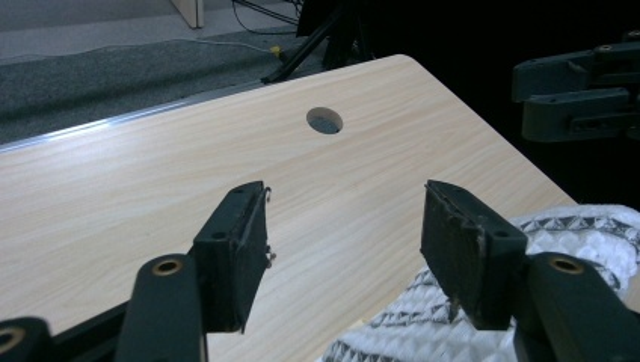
The picture puts the surface at (x=578, y=85) at a depth of 7.8 inches.
The z-distance from the camera to the cloth at (x=574, y=233) is 5.8 inches.
In this photo, of the surface at (x=400, y=267) and the surface at (x=532, y=193), the one closer to the camera is the surface at (x=400, y=267).
Weighing the surface at (x=47, y=98) against the surface at (x=222, y=24) for camera distance, the nearer is the surface at (x=47, y=98).
Looking at the surface at (x=476, y=257) and the surface at (x=118, y=127), what sits nearer the lens is the surface at (x=476, y=257).
Straight-line distance, the surface at (x=47, y=98) to the cloth at (x=574, y=233): 56.1 inches.
